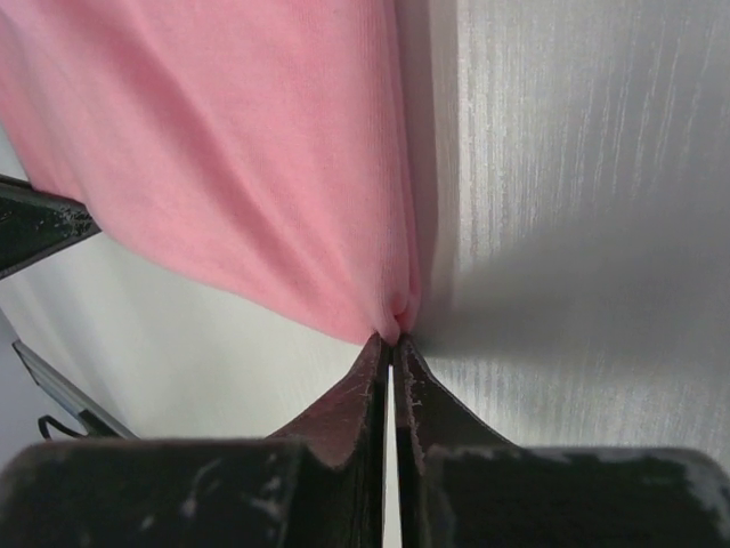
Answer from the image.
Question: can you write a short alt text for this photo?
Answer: a black gripper pinches the corner of a pink cloth over a pale surface.

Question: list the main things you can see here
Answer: pink cloth, black gripper fingers, another dark pointed tip, pale surface

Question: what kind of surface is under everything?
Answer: it's a smooth, pale whitish-grey surface with faint streaks of grain.

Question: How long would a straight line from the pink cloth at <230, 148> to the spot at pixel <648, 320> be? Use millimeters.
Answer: 124 millimeters

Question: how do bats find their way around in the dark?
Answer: many bats make high-pitched sounds and listen for the echoes.

